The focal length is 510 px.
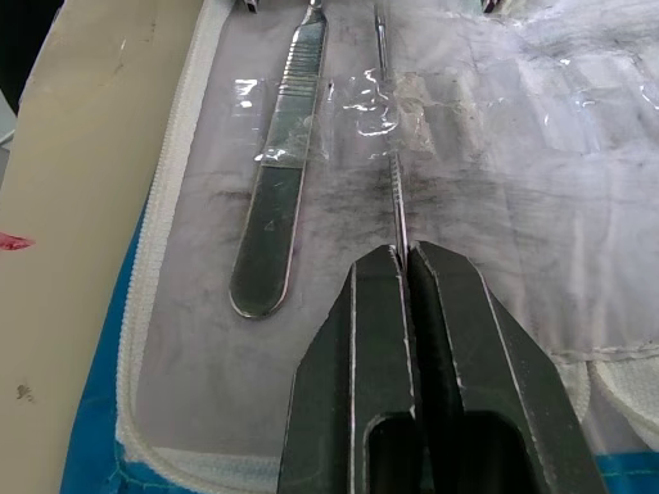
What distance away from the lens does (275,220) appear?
0.112 m

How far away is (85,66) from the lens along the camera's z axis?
0.151 metres

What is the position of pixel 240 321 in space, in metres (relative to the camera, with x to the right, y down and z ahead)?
(-0.017, 0.014, 0.099)

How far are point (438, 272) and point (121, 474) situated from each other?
64 mm

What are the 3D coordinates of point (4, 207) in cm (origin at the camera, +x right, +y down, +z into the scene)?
(-7.7, -1.0, 12.3)

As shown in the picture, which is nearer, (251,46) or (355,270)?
(355,270)

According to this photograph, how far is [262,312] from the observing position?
100 mm

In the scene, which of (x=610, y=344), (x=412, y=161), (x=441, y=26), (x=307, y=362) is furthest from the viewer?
(x=441, y=26)

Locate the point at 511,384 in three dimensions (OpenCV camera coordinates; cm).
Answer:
(2.2, 1.6, 6.0)

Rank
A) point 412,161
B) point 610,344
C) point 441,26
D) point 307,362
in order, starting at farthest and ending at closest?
point 441,26 → point 412,161 → point 610,344 → point 307,362

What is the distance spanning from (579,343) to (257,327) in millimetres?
61

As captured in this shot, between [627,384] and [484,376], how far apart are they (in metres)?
0.047

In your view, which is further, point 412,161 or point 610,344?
point 412,161

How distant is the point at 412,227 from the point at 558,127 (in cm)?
4.7

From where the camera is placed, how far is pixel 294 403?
6.2 cm

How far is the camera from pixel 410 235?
4.26 inches

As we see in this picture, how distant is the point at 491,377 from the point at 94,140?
118mm

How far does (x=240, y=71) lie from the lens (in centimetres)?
13.9

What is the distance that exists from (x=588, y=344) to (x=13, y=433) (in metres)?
0.107

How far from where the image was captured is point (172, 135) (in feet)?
0.422

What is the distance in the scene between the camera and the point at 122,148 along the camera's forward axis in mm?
133

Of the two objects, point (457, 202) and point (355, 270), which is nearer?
point (355, 270)

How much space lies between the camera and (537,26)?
0.461ft
